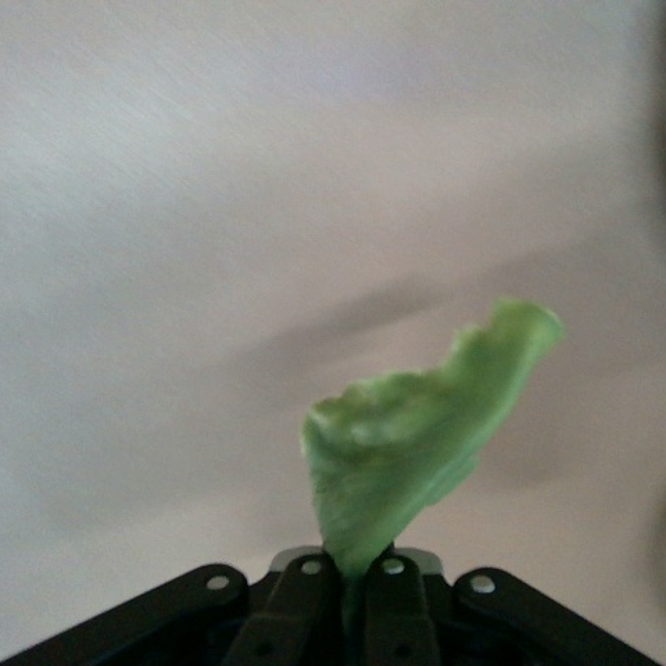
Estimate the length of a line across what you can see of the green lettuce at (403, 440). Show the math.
Physical size ≈ 3.5 cm
Edge pixels: (340, 395), (461, 482)
Size in pixels = √((461 − 340)² + (482 − 395)²) = 149 px
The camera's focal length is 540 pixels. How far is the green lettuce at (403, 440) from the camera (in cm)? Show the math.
Depth = focal length × physical size ÷ size in pixels = 540 × 3.5 ÷ 149 = 12.7 cm
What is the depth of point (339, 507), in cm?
12.0
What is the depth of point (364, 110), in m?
0.17
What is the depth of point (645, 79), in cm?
17.0
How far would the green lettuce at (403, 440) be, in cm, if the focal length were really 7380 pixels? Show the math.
Depth = focal length × physical size ÷ size in pixels = 7380 × 3.5 ÷ 149 = 173.4 cm
